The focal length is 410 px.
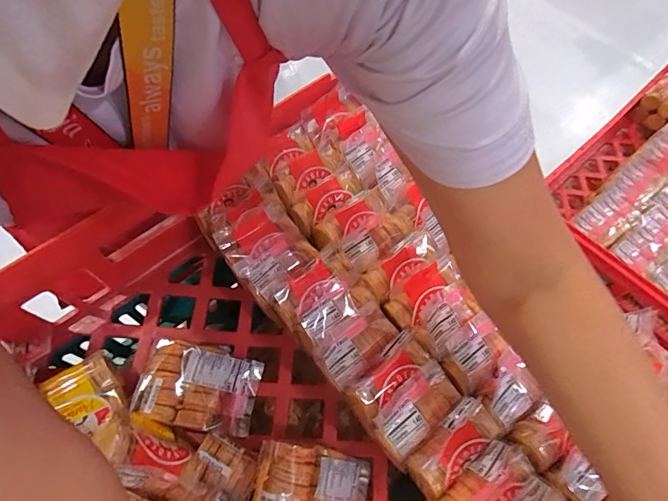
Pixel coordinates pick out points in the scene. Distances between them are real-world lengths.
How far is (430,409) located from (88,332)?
1.333 feet

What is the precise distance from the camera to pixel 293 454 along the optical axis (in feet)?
1.256

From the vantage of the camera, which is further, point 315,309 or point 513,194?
point 315,309

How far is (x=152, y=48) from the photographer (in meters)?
0.209

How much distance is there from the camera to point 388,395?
0.394m

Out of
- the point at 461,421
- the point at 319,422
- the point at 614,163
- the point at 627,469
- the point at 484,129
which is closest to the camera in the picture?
the point at 484,129

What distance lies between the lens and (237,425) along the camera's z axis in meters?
0.448

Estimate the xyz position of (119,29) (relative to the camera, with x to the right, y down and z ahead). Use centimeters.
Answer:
(-10.1, -10.5, 19.4)

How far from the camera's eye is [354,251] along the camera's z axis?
45.1 cm

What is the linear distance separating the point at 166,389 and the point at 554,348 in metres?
0.373

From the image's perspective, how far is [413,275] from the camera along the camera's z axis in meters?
0.444

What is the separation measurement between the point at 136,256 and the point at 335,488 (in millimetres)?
349

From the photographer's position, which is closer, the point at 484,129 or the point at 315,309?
the point at 484,129

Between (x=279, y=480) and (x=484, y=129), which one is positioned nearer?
(x=484, y=129)

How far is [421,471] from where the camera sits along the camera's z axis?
384 millimetres

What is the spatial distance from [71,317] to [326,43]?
0.457 m

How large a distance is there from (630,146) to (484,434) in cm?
104.4

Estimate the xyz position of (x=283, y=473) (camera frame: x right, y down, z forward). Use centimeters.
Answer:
(-4.7, 20.7, 37.9)

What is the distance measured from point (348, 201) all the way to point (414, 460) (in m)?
0.287

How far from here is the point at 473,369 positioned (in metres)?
0.403

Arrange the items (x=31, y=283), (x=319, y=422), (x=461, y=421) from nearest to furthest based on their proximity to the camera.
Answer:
(x=461, y=421) → (x=31, y=283) → (x=319, y=422)

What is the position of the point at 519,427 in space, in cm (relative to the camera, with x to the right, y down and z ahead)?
(17.9, 17.1, 39.6)

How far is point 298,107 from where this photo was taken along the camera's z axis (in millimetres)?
508
